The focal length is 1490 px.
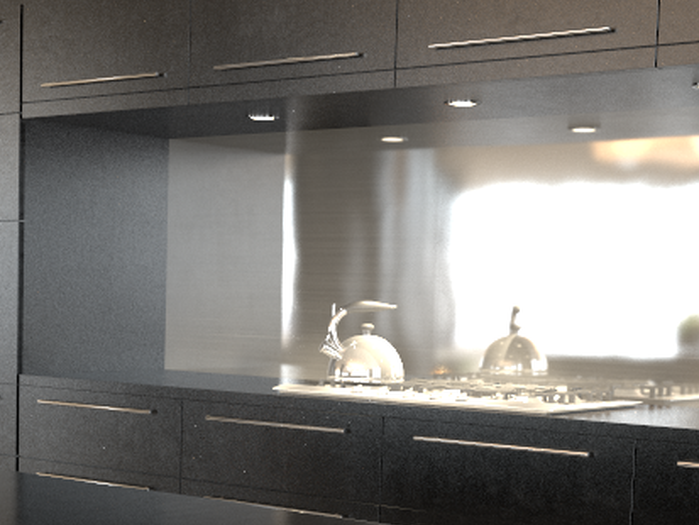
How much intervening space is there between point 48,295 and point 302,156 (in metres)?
0.95

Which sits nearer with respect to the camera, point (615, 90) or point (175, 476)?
point (615, 90)

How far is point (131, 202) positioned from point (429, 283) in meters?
1.16

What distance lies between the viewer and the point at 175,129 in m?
5.04

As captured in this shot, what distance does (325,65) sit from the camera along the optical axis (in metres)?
4.09

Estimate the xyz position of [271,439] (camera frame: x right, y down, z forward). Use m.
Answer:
(-0.22, 0.49, 4.16)

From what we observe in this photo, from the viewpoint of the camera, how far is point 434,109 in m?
4.37

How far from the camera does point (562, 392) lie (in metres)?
4.21

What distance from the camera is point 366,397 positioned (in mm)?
4085

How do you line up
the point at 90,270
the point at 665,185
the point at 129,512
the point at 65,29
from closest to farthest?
1. the point at 129,512
2. the point at 665,185
3. the point at 65,29
4. the point at 90,270

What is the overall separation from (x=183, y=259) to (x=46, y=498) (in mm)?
3617

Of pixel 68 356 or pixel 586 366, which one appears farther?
pixel 68 356

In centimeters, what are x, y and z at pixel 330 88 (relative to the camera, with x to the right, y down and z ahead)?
(-5, -46, 408)

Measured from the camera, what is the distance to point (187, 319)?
528 cm

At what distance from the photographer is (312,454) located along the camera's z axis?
407 cm

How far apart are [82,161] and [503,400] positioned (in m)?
1.85

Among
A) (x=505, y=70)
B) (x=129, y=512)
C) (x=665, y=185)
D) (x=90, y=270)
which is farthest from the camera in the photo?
(x=90, y=270)

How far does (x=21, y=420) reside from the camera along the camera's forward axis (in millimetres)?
4770

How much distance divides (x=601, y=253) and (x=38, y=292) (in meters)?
1.81

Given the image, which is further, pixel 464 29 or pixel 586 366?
pixel 586 366

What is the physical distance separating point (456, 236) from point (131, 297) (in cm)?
124

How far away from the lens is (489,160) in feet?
15.0

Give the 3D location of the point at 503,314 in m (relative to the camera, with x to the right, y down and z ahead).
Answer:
(0.46, 0.16, 4.53)
